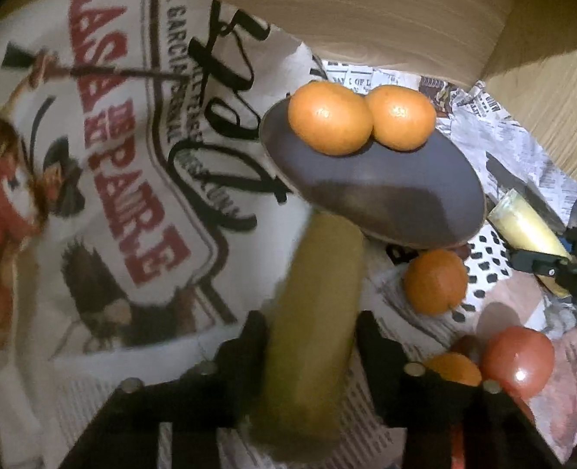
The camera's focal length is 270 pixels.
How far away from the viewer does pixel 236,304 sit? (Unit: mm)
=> I'd estimate 128 millimeters.
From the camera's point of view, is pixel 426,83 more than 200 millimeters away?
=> yes
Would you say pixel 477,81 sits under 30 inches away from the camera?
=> yes
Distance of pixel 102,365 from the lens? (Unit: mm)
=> I'd say 92 millimeters.
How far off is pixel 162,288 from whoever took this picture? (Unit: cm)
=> About 12.7 centimeters.
